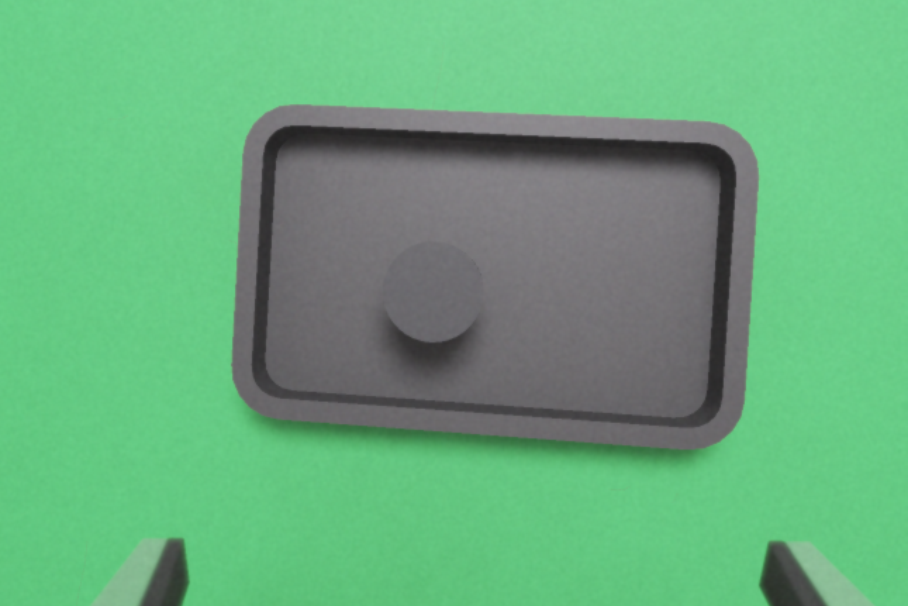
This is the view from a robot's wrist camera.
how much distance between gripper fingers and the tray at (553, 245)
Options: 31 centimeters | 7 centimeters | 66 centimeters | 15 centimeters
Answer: 15 centimeters
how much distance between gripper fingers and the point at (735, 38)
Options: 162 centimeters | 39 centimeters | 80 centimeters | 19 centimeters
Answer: 19 centimeters
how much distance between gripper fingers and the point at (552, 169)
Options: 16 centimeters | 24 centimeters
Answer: 16 centimeters
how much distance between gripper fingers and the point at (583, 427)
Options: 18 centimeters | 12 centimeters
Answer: 12 centimeters
